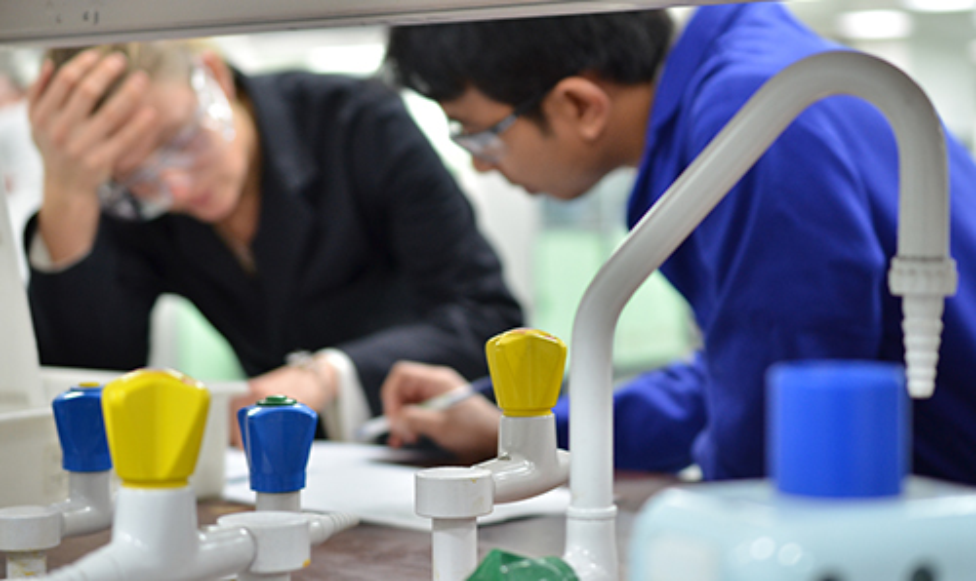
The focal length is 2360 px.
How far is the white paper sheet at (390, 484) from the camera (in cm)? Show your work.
Edges: (224, 458), (565, 512)
True size ≈ 24.5 cm
Size in pixels = √((565 − 224)² + (512 − 458)²) = 345 px
Depth = focal length × true size / size in pixels = 2360 × 24.5 / 345 = 167.6 cm
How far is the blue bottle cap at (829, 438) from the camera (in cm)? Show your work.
Edges: (766, 429), (911, 429)
True size ≈ 5.2 cm
Size in pixels = 911 − 766 = 145 px
Depth = focal length × true size / size in pixels = 2360 × 5.2 / 145 = 84.6 cm
